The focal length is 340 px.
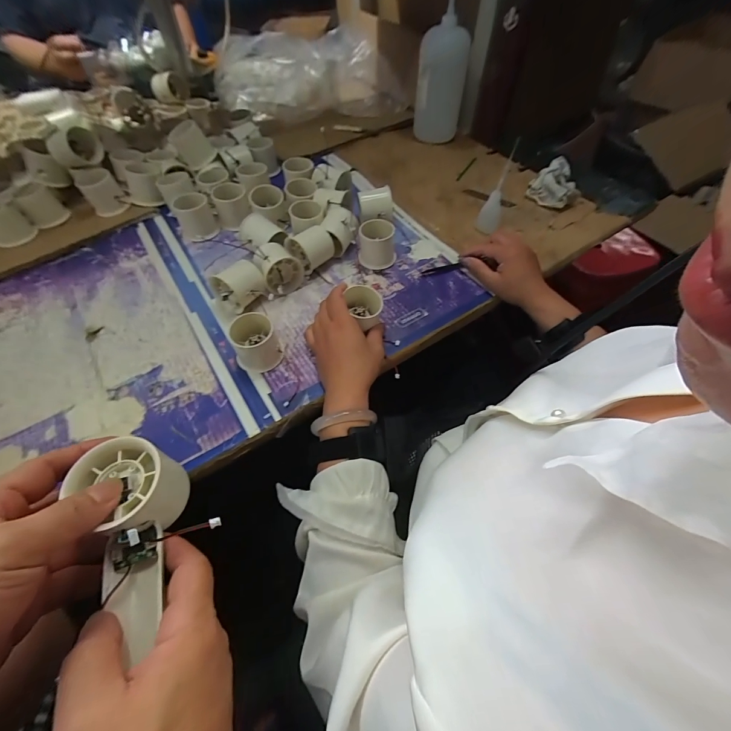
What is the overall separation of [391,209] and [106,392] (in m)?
0.487

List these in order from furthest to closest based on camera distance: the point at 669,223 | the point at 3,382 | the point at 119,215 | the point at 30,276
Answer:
the point at 669,223 > the point at 119,215 > the point at 30,276 > the point at 3,382

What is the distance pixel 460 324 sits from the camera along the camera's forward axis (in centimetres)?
46.9

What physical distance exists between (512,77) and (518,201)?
0.334 meters

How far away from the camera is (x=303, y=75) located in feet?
2.521

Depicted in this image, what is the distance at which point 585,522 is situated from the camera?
0.154 meters

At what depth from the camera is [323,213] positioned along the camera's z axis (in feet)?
1.664

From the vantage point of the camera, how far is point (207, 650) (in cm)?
17.0

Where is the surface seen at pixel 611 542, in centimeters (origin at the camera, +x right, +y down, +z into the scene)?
(10.0, 7.2, 13.7)

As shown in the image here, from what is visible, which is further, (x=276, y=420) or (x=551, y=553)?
(x=276, y=420)

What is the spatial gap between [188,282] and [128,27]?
42.37 inches

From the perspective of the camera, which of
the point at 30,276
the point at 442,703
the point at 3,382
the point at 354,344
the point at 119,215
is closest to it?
the point at 442,703

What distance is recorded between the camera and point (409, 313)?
466mm

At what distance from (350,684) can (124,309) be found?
49.3cm

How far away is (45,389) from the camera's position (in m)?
0.396

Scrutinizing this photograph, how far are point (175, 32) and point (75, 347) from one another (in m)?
0.738

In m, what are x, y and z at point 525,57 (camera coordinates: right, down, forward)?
(0.337, -0.647, 0.709)

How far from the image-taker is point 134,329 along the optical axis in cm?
44.4

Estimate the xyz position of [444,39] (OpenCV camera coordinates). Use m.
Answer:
(0.150, -0.620, 0.642)

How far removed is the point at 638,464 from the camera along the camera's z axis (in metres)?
0.125

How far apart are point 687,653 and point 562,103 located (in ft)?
3.824

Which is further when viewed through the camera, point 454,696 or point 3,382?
point 3,382

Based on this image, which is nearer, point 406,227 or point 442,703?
point 442,703
